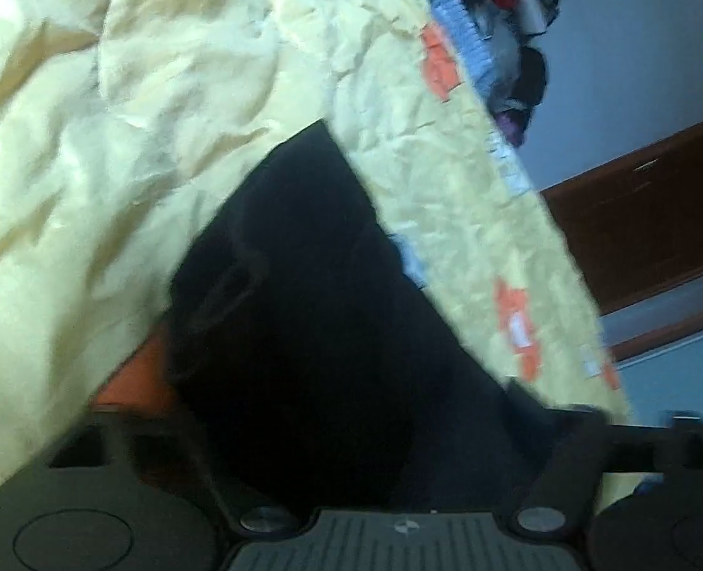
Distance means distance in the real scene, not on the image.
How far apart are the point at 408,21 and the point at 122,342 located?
47.7 cm

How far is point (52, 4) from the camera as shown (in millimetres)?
114

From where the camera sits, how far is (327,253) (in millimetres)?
168

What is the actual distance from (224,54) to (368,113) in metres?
0.125

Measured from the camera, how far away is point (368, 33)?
332 millimetres

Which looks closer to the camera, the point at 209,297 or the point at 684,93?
the point at 209,297

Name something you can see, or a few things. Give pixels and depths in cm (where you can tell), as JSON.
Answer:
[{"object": "brown wooden cabinet", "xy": [694, 202], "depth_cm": 206.6}, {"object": "bed", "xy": [64, 133], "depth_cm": 11.6}, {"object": "black pants", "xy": [310, 304]}]

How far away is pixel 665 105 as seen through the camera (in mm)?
1925

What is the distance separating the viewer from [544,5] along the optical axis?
64.06 inches

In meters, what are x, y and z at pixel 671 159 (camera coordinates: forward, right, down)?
(2.015, 1.678, -0.672)

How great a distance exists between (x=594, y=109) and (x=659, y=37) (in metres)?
0.547

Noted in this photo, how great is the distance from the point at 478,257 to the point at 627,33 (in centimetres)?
226.8

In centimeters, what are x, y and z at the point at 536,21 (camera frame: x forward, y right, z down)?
(166.2, 75.3, -112.3)

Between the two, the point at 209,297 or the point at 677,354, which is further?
the point at 677,354

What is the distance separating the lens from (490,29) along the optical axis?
5.527 feet

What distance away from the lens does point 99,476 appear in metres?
0.067

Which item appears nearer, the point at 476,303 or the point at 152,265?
the point at 152,265

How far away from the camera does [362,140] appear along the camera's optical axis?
270 millimetres
